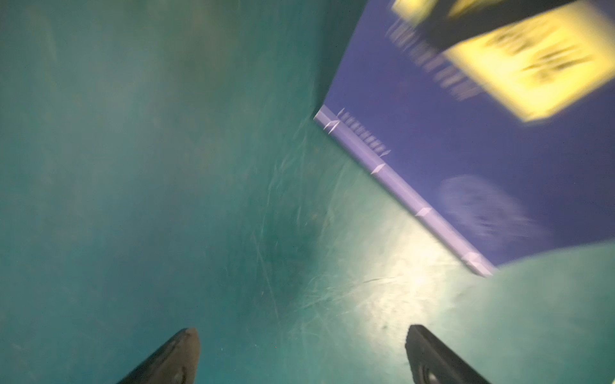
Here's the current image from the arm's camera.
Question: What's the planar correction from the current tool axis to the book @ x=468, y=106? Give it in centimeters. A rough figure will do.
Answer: 8 centimeters to the right; 8 centimeters up

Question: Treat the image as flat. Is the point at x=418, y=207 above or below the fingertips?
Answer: above

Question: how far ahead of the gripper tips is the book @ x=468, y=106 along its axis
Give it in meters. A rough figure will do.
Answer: about 0.05 meters

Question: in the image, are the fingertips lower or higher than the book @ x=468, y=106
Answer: lower

